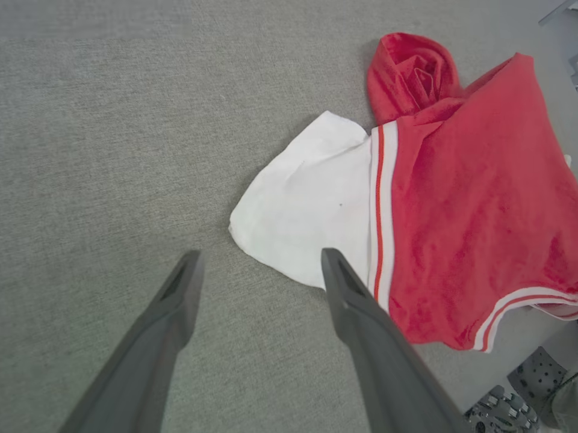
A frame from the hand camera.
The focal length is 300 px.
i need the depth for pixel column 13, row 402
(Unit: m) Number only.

0.123

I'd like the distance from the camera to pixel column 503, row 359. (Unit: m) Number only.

0.261

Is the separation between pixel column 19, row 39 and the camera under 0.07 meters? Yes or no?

no

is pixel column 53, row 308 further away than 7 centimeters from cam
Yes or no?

yes

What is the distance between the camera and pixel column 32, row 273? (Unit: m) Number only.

0.138

